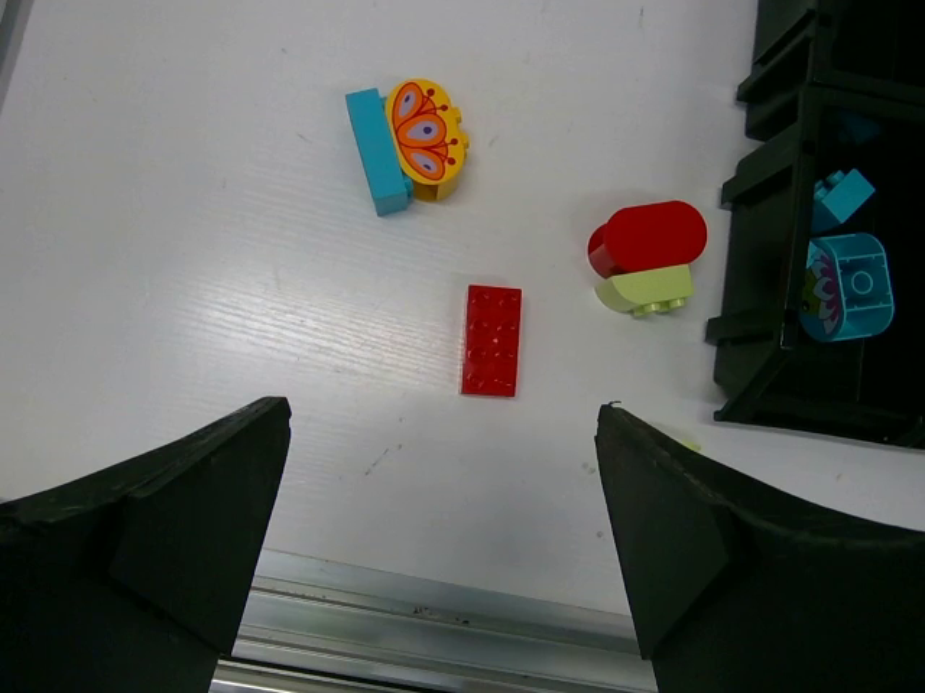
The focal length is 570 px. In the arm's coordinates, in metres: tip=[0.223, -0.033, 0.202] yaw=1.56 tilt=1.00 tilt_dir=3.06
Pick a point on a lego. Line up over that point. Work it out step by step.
Lego: at (493, 306)
Spot straight below the gripper: (417, 415)
Gap right in the image ≈ 0.042 m
Gap up in the image ≈ 0.062 m
Image right, in the arm's axes = (cos(yaw), sin(yaw)) = (cos(1.56), sin(1.56)) = (0.011, 1.000)
Image up, in the arm's axes = (-sin(yaw), cos(yaw)) = (-1.000, 0.011)
Move = gap right × image right + gap up × image up = 0.042 × (0.011, 1.000) + 0.062 × (-1.000, 0.011) = (-0.062, 0.043) m
Goal = tip + move = (0.223, -0.033) + (-0.062, 0.043) = (0.161, 0.010) m
Distance to move = √((-0.062)² + 0.043²) = 0.075 m
Lined up already (within 0.02 m)? 0.075 ≥ 0.02, so no
